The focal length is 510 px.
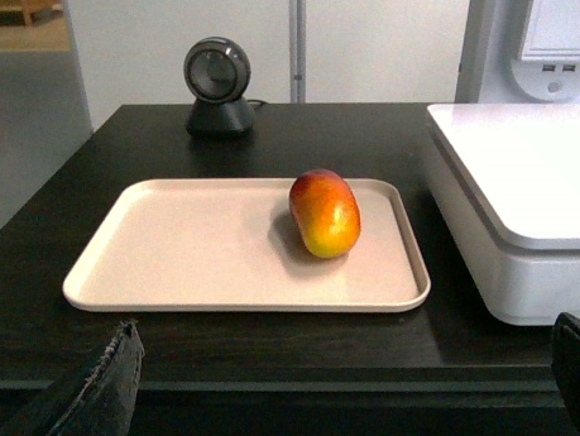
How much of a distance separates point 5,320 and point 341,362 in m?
0.270

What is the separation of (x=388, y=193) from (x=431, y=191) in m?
0.047

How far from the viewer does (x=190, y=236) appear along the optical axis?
19.97 inches

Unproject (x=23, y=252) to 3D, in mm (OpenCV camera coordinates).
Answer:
(-258, 33, 496)

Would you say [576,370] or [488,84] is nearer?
[576,370]

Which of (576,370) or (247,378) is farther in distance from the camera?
(247,378)

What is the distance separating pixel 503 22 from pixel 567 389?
23.98 inches

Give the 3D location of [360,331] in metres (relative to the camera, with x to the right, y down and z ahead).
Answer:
(0.055, 0.088, 0.391)

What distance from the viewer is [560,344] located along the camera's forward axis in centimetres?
9.7

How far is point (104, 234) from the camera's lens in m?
0.500

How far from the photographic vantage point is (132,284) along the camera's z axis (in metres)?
0.443

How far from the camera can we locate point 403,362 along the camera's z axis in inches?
14.35

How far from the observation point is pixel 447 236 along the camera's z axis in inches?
19.52

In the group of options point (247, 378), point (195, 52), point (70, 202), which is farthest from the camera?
point (195, 52)

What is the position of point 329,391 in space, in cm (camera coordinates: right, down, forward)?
(2.8, 12.6, 36.7)

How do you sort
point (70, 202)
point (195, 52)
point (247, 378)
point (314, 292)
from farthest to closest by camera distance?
point (195, 52) > point (70, 202) > point (314, 292) > point (247, 378)

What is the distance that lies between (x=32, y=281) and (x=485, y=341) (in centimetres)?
38.5

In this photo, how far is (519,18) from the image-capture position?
0.577 metres

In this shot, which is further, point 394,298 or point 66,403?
point 394,298

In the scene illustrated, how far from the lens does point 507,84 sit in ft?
2.087

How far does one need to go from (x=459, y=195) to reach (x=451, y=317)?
0.364 feet

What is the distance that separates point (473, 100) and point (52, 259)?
536mm

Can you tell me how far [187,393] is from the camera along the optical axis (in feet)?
1.218
